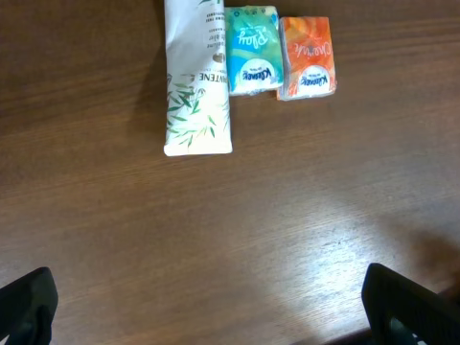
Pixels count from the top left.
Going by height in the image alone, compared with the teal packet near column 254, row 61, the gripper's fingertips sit lower.
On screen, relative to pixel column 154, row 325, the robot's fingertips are higher.
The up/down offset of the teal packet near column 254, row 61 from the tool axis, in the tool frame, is 4 centimeters up.
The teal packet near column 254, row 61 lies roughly 23 centimeters from the fingertips.
